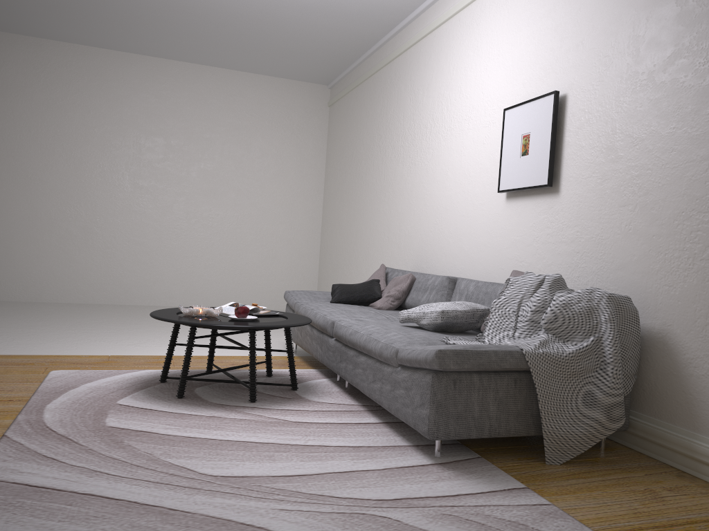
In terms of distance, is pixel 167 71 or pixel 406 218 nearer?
pixel 406 218

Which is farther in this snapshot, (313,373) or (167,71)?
(167,71)

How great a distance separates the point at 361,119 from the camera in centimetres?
734

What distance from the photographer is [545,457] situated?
106 inches

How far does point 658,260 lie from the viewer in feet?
9.64

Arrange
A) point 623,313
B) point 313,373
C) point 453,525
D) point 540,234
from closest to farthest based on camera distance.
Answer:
point 453,525 → point 623,313 → point 540,234 → point 313,373

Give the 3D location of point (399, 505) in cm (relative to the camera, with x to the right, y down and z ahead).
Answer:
(7, 83, 211)

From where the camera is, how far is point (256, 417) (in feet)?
10.1

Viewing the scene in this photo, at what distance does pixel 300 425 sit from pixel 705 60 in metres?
2.52

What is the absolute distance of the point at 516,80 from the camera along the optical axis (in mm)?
4192

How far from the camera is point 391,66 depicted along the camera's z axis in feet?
21.2

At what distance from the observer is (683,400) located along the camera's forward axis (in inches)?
109

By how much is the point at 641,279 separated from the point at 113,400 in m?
2.76

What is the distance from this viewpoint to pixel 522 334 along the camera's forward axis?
298 cm

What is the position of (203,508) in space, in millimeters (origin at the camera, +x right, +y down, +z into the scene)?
(-568, 785, 1983)

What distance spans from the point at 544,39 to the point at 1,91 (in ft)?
21.5

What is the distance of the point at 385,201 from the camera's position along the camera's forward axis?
6.42m

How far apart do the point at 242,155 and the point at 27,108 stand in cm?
260

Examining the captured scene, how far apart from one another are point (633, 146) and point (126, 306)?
6.51 m

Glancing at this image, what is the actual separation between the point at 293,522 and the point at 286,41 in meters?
6.11

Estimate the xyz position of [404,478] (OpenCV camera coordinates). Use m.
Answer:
(0.10, 0.82, 2.37)

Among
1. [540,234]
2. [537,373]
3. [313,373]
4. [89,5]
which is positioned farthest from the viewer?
[89,5]

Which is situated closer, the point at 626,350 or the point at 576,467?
the point at 576,467
